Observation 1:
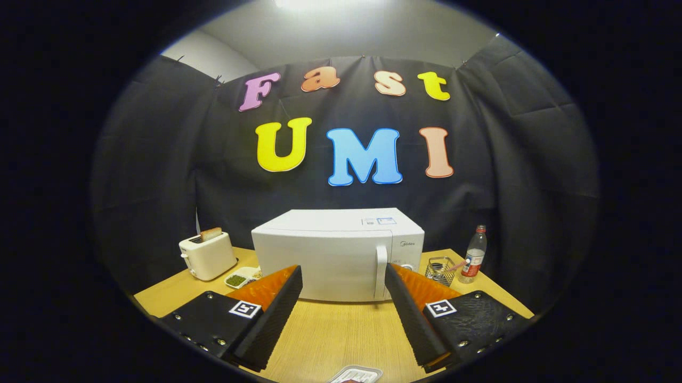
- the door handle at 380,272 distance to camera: 33.1 centimetres
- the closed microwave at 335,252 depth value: 34.3 centimetres
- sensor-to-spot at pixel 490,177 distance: 65.7 centimetres
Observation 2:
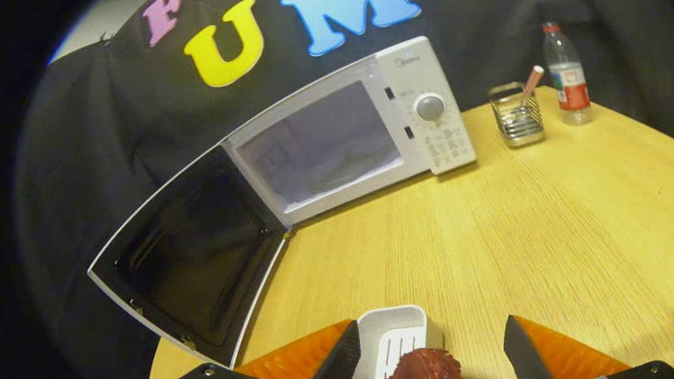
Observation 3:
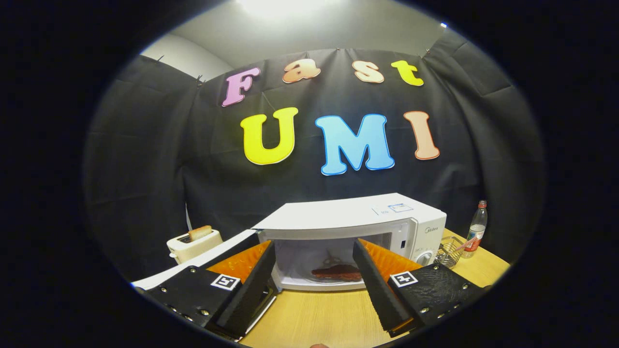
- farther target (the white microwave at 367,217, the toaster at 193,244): the toaster
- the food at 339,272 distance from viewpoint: 32.4 centimetres
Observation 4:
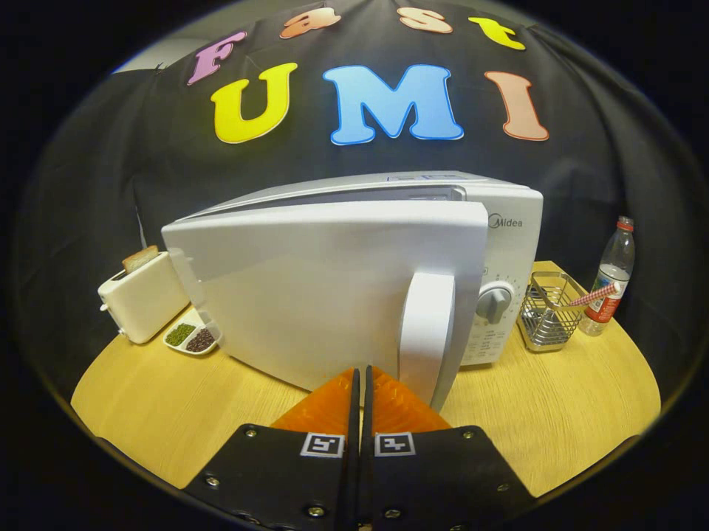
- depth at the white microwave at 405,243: 10.9 centimetres
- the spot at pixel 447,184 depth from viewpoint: 15.6 centimetres
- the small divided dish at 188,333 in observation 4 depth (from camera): 38.2 centimetres
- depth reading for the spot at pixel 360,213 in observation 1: 53.5 centimetres
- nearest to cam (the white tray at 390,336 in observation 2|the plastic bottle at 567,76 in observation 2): the white tray
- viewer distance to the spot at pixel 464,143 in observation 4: 49.0 centimetres
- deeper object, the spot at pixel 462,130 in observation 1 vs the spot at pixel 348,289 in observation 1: the spot at pixel 462,130 in observation 1
